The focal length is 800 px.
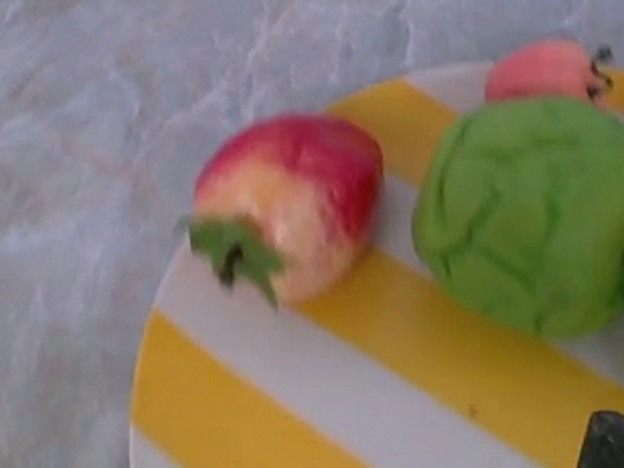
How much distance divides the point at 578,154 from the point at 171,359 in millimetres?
145

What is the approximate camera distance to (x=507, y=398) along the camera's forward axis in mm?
256

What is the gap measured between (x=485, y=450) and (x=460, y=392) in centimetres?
1.9

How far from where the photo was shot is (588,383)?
10.04 inches

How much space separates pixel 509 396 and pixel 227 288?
0.094 m

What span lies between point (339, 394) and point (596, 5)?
19.7cm

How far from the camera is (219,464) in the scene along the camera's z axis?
0.253 meters

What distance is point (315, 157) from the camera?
0.826 feet

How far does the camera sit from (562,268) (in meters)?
0.214

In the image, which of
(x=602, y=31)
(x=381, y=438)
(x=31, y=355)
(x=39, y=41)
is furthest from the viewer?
(x=39, y=41)

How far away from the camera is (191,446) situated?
256 mm

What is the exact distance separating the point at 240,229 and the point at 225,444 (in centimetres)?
6.9

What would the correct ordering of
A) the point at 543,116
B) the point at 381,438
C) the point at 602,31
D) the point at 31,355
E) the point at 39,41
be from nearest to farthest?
the point at 543,116 < the point at 381,438 < the point at 31,355 < the point at 602,31 < the point at 39,41

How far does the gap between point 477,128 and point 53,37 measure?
0.222 meters

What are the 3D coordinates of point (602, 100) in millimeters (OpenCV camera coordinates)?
(106, -50, 297)

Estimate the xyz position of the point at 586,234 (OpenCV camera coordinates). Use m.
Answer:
(0.071, 0.000, 0.211)

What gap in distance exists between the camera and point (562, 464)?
0.806 feet

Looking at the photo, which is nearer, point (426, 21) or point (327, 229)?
point (327, 229)

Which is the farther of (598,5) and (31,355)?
(598,5)

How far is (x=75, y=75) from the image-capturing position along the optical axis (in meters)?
0.349

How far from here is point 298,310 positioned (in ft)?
0.906

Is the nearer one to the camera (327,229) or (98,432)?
(327,229)

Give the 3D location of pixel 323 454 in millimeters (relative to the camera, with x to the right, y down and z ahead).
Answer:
(3, 68, 254)
